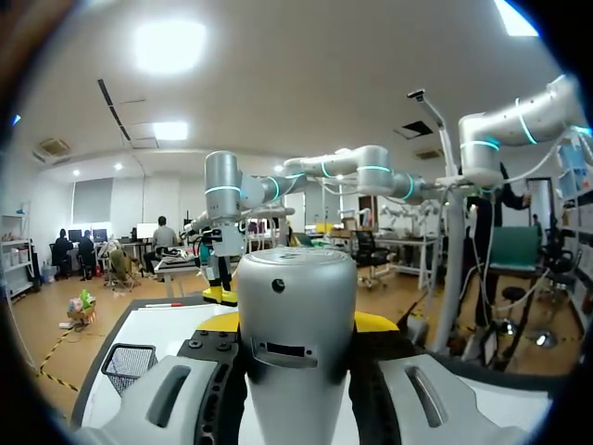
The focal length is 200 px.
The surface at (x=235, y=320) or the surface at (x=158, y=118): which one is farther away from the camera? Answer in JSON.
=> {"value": "surface at (x=158, y=118)"}
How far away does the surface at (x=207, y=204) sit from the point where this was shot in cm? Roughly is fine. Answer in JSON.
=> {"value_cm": 47}
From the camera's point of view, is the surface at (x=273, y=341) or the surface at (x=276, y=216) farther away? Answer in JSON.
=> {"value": "surface at (x=276, y=216)"}
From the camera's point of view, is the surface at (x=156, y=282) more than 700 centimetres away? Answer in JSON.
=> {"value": false}
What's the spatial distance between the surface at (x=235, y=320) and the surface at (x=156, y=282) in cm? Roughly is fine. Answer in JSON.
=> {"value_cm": 420}
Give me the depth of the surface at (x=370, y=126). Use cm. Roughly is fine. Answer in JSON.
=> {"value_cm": 280}
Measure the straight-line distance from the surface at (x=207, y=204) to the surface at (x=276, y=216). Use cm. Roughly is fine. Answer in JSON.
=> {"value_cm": 169}
